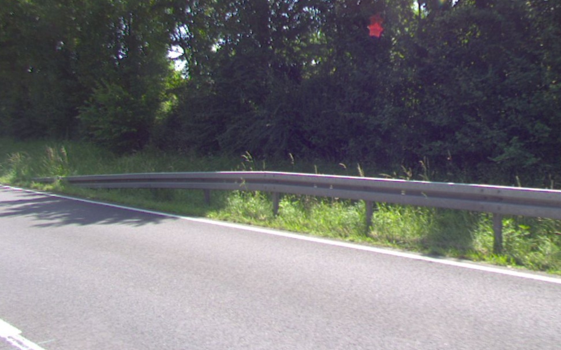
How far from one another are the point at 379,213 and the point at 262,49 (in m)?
7.10

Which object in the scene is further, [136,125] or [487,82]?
[136,125]

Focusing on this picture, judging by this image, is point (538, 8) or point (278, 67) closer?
point (538, 8)

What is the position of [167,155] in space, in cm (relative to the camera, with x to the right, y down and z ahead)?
(-385, -68, 2078)

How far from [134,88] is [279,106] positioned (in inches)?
375

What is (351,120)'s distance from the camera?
13.8m

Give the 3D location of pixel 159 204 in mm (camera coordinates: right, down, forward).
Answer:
(-2309, 551, 11827)

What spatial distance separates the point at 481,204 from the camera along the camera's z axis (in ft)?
21.8

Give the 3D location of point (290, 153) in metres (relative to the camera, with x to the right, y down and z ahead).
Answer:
(0.30, -0.58, 15.64)

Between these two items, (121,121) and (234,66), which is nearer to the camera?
(234,66)

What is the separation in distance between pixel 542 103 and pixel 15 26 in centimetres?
2815

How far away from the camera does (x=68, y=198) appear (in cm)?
1428

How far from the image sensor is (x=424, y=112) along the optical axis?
1218 centimetres

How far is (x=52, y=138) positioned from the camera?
28205 millimetres

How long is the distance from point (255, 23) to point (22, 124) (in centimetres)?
2154

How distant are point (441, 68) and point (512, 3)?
221cm

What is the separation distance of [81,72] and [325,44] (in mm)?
15778

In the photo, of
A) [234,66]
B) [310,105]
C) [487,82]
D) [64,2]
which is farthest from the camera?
[64,2]

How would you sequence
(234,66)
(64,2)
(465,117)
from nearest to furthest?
(465,117) < (234,66) < (64,2)

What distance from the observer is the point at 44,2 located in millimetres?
24619

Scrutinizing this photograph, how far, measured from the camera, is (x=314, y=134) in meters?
15.3

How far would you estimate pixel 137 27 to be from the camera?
75.4 feet

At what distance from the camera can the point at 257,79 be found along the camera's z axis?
1671 cm
